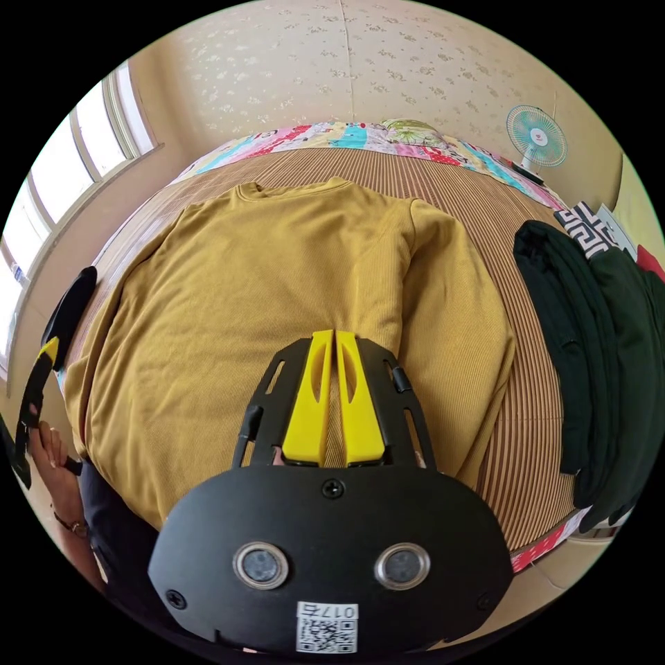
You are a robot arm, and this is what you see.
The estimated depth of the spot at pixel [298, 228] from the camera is 270 mm.
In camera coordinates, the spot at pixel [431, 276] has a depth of 216 mm.
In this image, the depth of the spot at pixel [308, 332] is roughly 194 mm.
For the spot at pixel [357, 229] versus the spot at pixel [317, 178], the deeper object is the spot at pixel [317, 178].
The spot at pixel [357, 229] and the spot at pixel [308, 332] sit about 188 mm from each other.
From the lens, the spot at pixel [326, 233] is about 265 mm away.
